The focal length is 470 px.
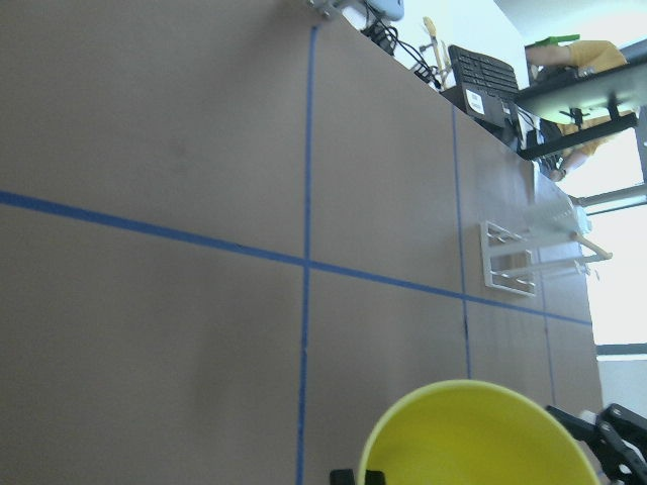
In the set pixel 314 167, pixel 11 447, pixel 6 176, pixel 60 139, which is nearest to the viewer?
pixel 11 447

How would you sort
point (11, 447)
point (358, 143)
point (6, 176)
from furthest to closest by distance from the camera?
point (358, 143), point (6, 176), point (11, 447)

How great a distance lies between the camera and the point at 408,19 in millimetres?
1087

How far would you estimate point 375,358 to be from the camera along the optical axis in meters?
0.63

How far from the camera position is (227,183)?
503 mm

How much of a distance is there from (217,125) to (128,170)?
0.12 meters

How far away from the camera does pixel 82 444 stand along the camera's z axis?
1.168 feet

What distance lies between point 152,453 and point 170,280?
0.484ft

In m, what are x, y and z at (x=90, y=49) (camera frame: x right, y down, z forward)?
(-0.208, -0.175, 0.418)

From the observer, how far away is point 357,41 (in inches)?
28.97

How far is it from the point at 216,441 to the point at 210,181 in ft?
0.83

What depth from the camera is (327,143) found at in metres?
0.64

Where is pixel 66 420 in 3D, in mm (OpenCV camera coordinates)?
(-193, 132, 351)

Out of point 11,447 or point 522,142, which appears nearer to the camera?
point 11,447

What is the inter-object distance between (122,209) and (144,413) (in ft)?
0.58

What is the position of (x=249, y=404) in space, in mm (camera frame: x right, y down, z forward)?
(-75, 160, 472)

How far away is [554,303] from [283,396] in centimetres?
92.2

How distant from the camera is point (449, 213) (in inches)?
33.84

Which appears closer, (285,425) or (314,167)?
(285,425)

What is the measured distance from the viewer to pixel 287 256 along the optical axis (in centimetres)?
54.6

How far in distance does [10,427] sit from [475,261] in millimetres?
775

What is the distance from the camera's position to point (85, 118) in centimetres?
40.3

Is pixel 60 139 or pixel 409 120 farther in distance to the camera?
pixel 409 120
